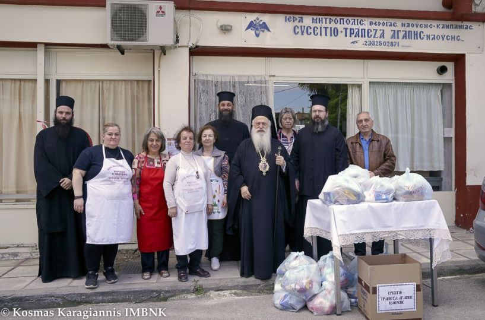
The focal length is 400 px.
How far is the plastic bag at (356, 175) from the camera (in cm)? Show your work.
Edge pixels: (338, 174), (370, 177)
True size ≈ 31.3 cm
Size in the image = √((370 - 338)² + (177 - 174)²) = 32 px
Depth = focal length × true size / size in the image = 400 × 31.3 / 32 = 391.2 cm
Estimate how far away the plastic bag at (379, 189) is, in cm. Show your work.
Edge pixels: (364, 190), (395, 190)
True size ≈ 28.8 cm
Size in the image = 395 - 364 = 31 px
Depth = focal length × true size / size in the image = 400 × 28.8 / 31 = 371.6 cm
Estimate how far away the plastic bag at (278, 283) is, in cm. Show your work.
Edge pixels: (277, 275), (278, 291)
True size ≈ 16.8 cm
Size in the image = √((278 - 277)² + (291 - 275)²) = 16 px
Depth = focal length × true size / size in the image = 400 × 16.8 / 16 = 420.0 cm
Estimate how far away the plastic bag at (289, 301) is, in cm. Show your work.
Edge pixels: (272, 296), (305, 305)
True size ≈ 32.5 cm
Size in the image = √((305 - 272)² + (305 - 296)²) = 34 px
Depth = focal length × true size / size in the image = 400 × 32.5 / 34 = 382.4 cm
